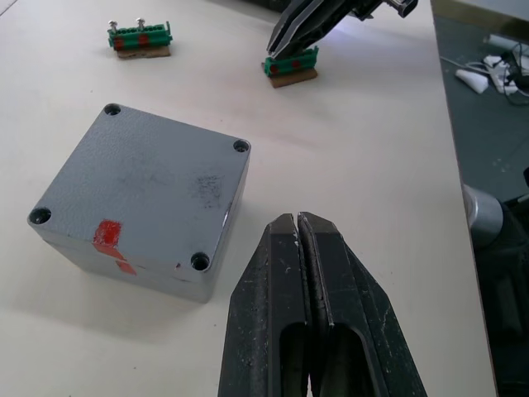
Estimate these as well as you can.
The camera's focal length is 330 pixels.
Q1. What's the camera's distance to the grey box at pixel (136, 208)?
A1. The z-distance from the camera to the grey box at pixel (136, 208) is 13.6 centimeters.

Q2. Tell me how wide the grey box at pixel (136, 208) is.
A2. The grey box at pixel (136, 208) has a width of 7.7 centimeters.

